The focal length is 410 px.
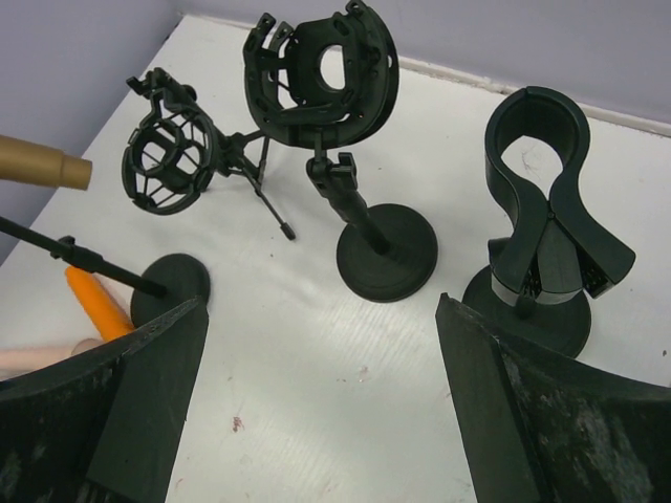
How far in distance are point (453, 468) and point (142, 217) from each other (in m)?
0.521

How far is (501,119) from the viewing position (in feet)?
0.640

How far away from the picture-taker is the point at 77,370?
0.279ft

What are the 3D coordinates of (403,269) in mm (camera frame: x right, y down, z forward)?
(66, 17, 422)

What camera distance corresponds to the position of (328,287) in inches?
18.13

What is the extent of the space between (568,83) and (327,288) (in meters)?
0.338

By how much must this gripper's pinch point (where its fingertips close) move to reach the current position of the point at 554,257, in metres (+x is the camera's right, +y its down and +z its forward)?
(0.097, -0.018, 0.023)

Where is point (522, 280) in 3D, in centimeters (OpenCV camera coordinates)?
(7.7, 1.1, 17.2)

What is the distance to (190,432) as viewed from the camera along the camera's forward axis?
0.460m

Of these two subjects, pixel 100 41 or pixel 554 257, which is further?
pixel 100 41

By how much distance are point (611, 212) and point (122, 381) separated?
43.0cm

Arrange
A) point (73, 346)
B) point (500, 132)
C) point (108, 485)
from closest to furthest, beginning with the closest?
point (108, 485) → point (500, 132) → point (73, 346)

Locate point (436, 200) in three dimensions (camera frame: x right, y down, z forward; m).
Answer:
(0.107, -0.058, 0.451)

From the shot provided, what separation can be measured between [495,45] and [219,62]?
43.3 centimetres

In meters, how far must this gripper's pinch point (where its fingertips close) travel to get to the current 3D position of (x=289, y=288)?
0.333

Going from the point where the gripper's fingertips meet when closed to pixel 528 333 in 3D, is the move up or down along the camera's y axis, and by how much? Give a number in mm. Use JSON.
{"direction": "down", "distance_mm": 51}

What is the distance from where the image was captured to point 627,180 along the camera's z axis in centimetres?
38.9

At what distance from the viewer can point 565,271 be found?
16.9 centimetres

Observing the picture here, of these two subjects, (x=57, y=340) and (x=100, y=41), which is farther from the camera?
(x=100, y=41)

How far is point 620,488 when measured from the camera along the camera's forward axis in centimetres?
5.8

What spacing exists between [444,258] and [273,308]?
0.200 m

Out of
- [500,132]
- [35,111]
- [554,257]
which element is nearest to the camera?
[554,257]

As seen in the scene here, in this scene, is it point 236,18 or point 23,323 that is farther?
point 236,18

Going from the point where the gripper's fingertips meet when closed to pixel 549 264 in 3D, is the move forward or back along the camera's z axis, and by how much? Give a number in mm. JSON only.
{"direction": "forward", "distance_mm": 22}

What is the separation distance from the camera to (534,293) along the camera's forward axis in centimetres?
18.0

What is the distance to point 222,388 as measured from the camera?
464 mm

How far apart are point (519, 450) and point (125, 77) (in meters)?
0.886
